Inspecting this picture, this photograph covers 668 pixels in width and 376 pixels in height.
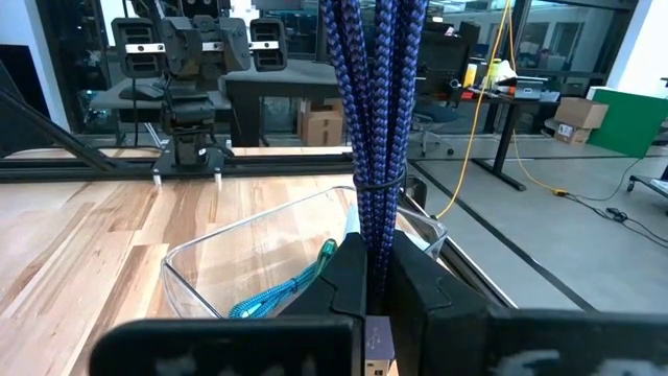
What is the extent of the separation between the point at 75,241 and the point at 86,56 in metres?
3.44

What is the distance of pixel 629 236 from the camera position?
7.727 ft

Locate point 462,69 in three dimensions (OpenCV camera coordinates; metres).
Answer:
(0.841, -0.814, 2.315)

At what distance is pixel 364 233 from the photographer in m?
0.09

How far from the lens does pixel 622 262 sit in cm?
205.8

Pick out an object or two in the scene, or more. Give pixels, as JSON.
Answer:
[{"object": "purple cable", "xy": [378, 94]}, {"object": "teal cable", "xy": [284, 290]}]

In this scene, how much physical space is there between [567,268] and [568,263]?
2.82 inches

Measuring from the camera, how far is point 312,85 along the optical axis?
1019mm

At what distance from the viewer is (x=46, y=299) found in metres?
0.35

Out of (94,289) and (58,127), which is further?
(58,127)

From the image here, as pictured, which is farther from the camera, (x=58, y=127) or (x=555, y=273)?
(x=555, y=273)

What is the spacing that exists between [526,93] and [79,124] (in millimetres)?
3978

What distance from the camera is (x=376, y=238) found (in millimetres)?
94

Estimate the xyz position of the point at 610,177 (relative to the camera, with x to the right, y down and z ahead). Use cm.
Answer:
(276.4, -11.0, 343.2)

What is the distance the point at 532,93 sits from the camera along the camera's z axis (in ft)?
8.55

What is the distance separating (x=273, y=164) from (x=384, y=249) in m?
0.64

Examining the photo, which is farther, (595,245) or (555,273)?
(595,245)

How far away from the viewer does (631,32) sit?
4.15 m
